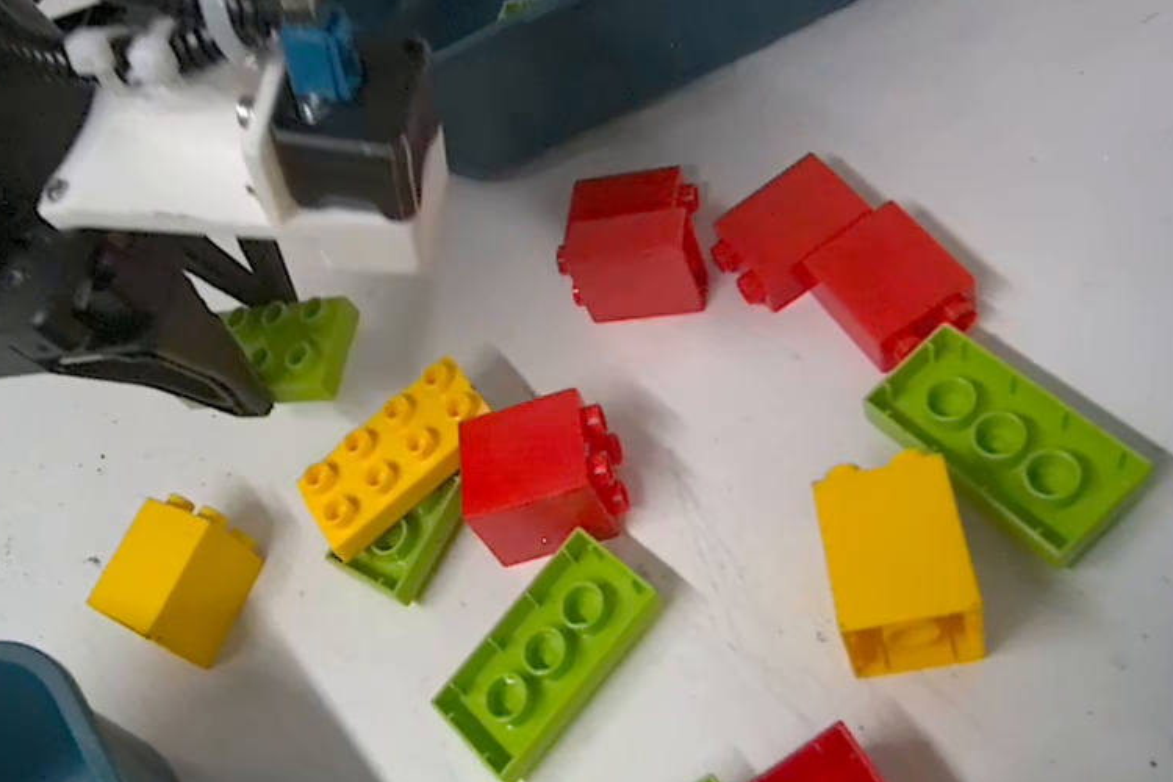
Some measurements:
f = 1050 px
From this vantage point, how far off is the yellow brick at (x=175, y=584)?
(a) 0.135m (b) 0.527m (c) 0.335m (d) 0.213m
(c)
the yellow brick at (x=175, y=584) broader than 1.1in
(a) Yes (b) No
(a)
